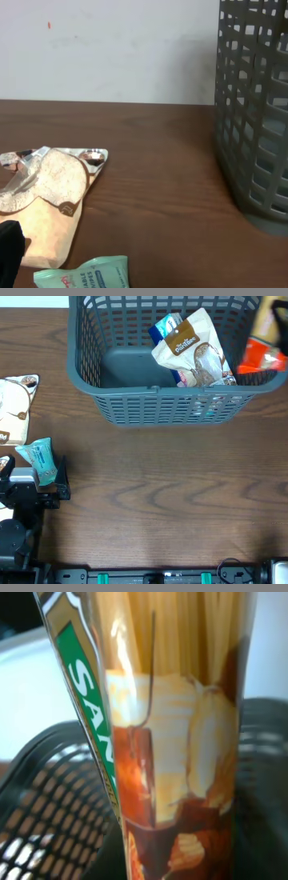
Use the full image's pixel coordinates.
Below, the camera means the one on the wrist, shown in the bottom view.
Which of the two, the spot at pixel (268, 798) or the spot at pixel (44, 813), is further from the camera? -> The spot at pixel (44, 813).
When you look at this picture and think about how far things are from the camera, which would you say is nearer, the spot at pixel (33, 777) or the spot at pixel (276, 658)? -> The spot at pixel (276, 658).
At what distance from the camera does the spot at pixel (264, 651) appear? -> 37.3 cm.
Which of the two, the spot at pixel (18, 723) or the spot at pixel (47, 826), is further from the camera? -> The spot at pixel (18, 723).
